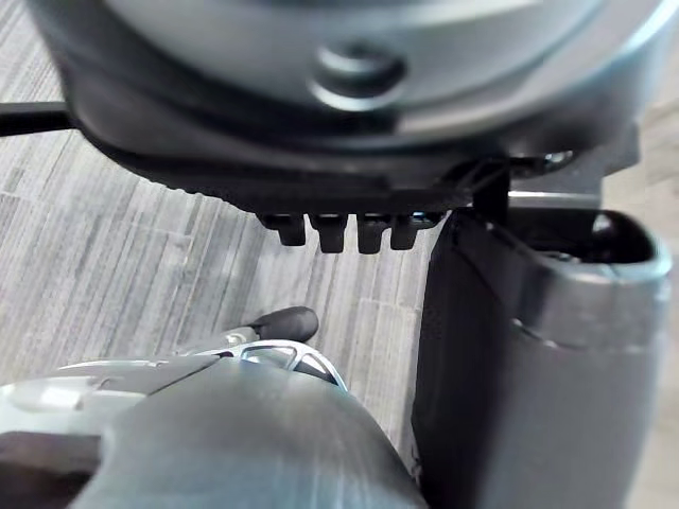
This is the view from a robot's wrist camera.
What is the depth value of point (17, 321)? 18.7in
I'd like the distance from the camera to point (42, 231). 19.6in
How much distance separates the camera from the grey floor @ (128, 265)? 20.3in
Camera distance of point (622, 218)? 1.9in
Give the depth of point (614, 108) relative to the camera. 1.7in
